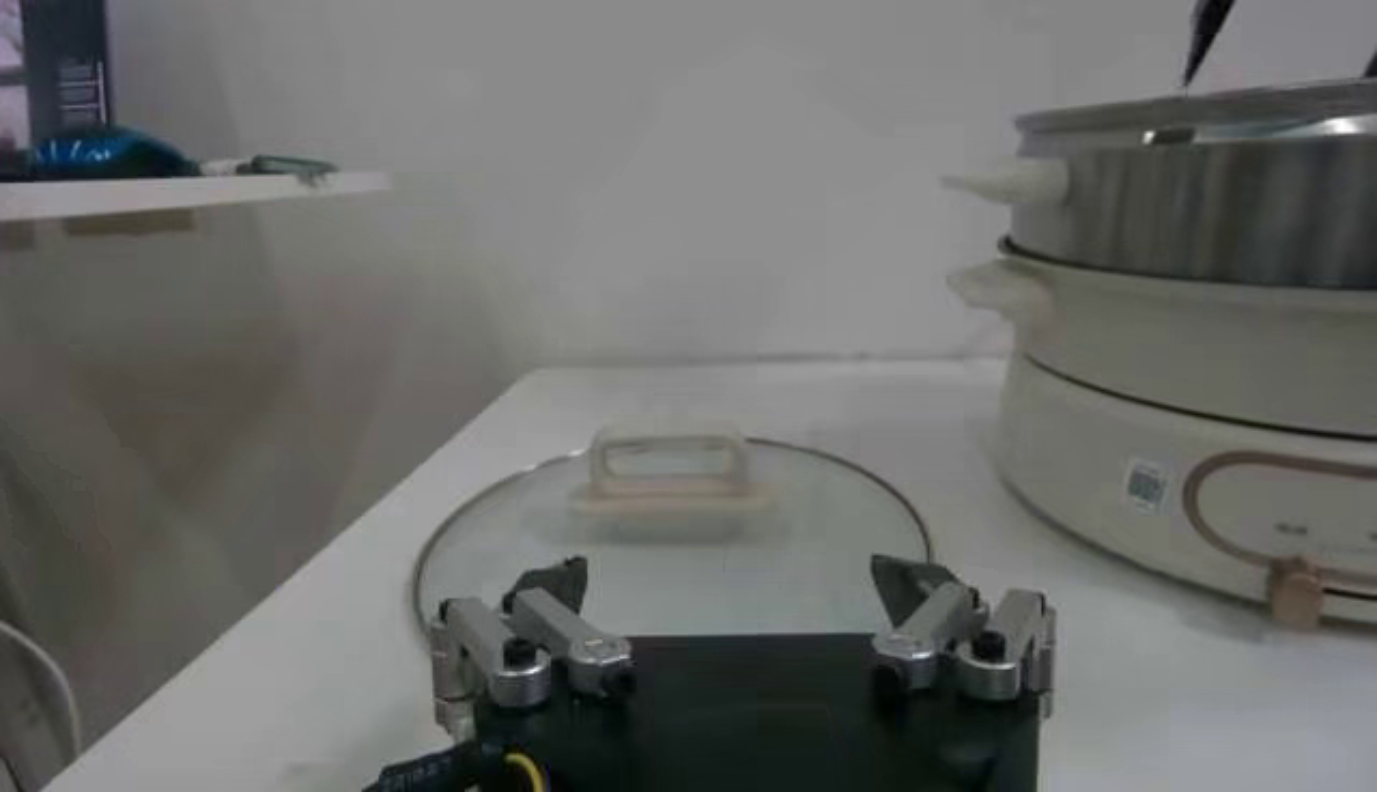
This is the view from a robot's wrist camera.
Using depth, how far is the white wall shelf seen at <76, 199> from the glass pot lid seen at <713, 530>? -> 14.8 inches
